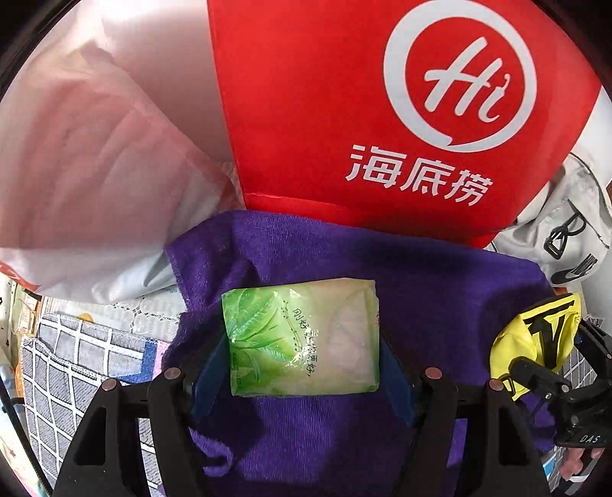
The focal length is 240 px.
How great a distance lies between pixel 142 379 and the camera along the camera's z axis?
0.437 feet

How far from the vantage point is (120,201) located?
3.58 inches

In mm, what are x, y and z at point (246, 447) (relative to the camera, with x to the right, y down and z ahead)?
(-37, 120, 118)

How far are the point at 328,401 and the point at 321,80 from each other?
17.9cm

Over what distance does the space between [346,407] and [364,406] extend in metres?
0.013

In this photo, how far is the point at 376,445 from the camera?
0.122 meters

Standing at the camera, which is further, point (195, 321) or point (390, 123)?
point (195, 321)

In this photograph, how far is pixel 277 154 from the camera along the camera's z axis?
0.384ft

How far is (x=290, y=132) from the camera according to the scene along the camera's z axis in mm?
103

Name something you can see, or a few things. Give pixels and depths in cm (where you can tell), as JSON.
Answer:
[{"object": "red fabric bag", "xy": [325, 115], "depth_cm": 9.2}, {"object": "yellow pouch", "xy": [536, 337]}, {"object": "white plastic bag", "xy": [96, 153]}, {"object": "purple towel", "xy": [383, 260], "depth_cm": 16.8}, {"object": "grey checked cloth", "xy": [77, 363]}]

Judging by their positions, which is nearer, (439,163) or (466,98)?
(466,98)

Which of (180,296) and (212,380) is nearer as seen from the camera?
(212,380)

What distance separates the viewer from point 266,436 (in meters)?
0.124

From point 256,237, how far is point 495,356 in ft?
0.674

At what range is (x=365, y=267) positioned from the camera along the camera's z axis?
0.169 meters

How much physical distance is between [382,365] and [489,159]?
0.416 ft

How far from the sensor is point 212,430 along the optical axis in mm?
101

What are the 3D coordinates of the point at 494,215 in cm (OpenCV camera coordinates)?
(14.8, -3.8, 13.3)
